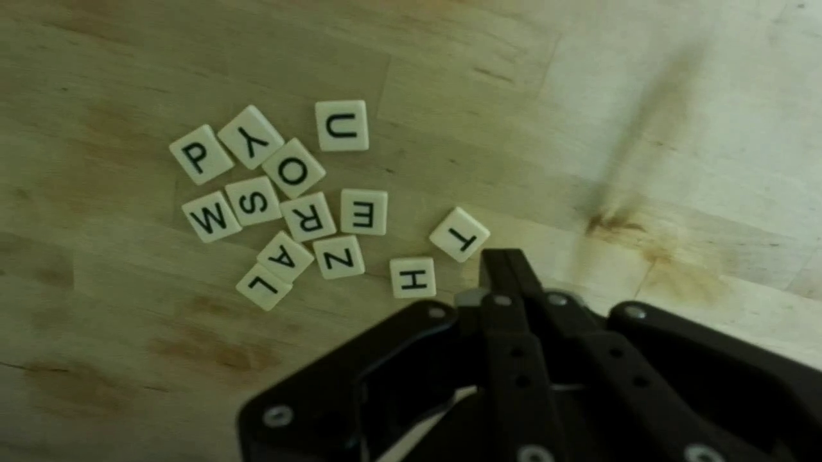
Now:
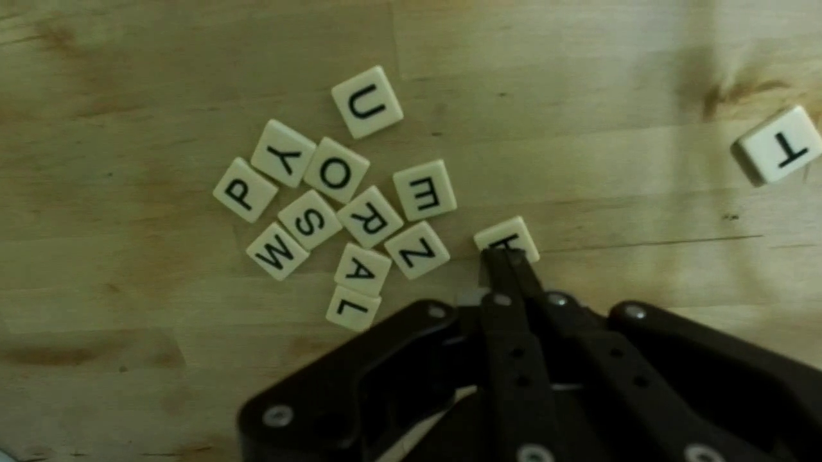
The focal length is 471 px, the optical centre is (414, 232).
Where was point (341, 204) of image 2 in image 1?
[288, 198]
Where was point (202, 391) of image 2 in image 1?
[81, 316]
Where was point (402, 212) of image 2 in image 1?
[338, 222]
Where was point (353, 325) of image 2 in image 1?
[259, 301]
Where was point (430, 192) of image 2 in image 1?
[368, 215]
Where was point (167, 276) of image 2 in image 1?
[88, 202]
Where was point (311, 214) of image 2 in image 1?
[257, 196]
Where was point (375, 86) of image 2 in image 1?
[354, 115]
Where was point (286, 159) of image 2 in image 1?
[252, 143]
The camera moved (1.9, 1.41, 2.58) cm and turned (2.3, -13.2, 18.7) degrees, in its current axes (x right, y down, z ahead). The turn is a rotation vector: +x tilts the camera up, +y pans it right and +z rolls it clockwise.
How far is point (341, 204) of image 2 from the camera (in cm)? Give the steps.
In image 1: (288, 198)
Lens distortion: small
Corrected for the turn = (288, 198) rotated by (-2.3, 13.2, -18.7) degrees = (397, 241)
Parallax in x = 397 - 341 = 56 px
Pixels from centre = 397 - 414 = -17 px
Depth = (focal length * move right - pixels from centre * move ahead) / parallax = (471 * 1.9 - (-17) * 2.58) / 56 = (894.9 - (-43.86)) / 56 = 938.76 / 56 = 16.8 cm
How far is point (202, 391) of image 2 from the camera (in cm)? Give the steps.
In image 1: (81, 316)
Lens distortion: small
Corrected for the turn = (81, 316) rotated by (-2.3, 13.2, -18.7) degrees = (260, 401)
Parallax in x = 260 - 202 = 58 px
Pixels from centre = 260 - 414 = -154 px
Depth = (focal length * move right - pixels from centre * move ahead) / parallax = (471 * 1.9 - (-154) * 2.58) / 58 = (894.9 - (-397.32)) / 58 = 1292.22 / 58 = 22.3 cm
